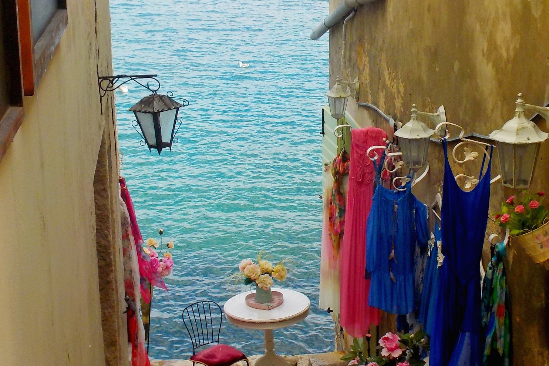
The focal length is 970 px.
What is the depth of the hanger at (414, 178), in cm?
621.5
